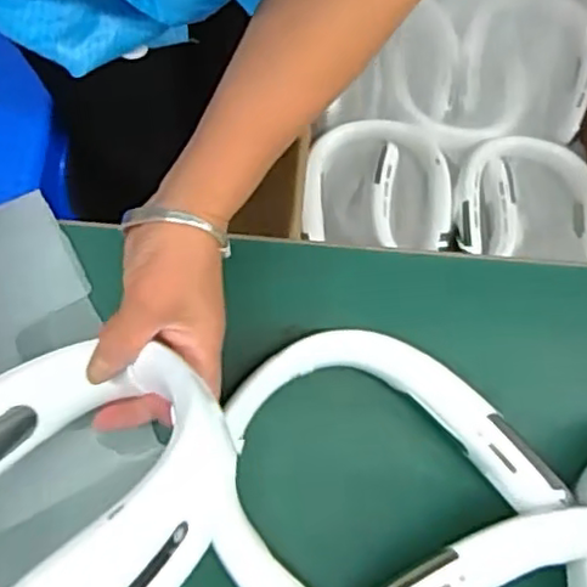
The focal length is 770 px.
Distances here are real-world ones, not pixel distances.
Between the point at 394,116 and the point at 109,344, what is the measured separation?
2.435 ft

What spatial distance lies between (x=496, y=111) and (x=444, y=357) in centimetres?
64.9

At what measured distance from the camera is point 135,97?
2.711 feet

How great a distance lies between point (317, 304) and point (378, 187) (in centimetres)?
53.1

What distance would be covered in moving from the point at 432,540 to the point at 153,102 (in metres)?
0.530

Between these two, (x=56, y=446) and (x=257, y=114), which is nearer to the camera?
(x=257, y=114)

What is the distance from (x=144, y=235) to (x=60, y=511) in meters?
0.201

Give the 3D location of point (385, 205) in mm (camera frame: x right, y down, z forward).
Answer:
(115, -117, 1013)

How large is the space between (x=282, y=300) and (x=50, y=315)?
0.538 ft

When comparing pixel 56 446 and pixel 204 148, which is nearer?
pixel 204 148

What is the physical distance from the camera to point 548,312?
1.905ft

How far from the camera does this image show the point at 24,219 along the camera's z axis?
534 mm

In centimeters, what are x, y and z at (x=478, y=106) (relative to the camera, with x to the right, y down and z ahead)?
(24.9, -26.1, 107.1)

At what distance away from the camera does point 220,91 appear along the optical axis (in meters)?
0.428

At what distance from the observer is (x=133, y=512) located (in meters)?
0.329

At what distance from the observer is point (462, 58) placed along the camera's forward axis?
1068mm

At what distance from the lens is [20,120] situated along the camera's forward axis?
85.6cm

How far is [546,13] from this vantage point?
108.1cm

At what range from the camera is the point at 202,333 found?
1.416 ft

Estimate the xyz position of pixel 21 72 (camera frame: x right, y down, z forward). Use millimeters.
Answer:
(-319, -258, 847)
